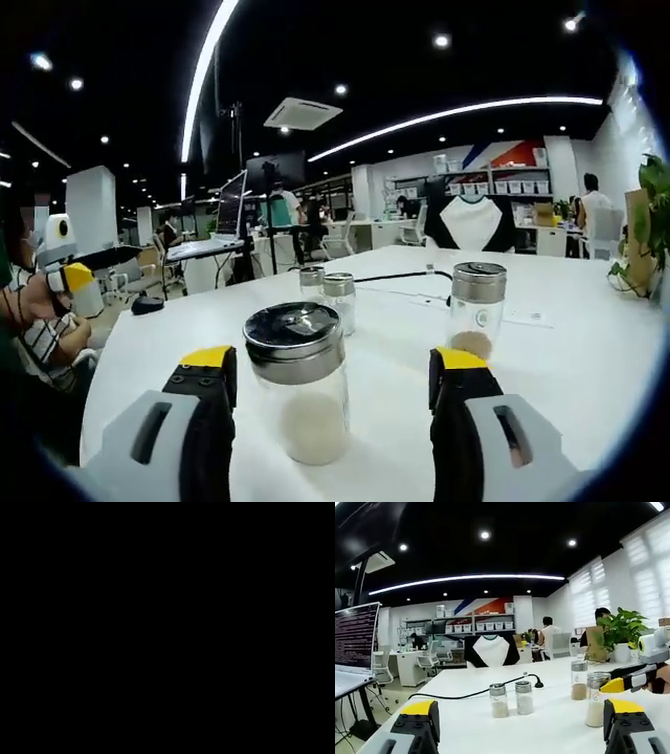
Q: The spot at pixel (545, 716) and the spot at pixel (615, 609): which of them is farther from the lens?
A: spot at pixel (615, 609)
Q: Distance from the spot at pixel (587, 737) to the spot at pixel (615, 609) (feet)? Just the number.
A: 9.8
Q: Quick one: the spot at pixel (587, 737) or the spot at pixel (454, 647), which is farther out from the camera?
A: spot at pixel (454, 647)
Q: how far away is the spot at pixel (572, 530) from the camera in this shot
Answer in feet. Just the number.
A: 7.3
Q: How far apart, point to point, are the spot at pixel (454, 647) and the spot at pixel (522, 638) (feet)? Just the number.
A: 8.0
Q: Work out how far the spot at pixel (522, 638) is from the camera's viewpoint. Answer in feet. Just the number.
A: 11.0
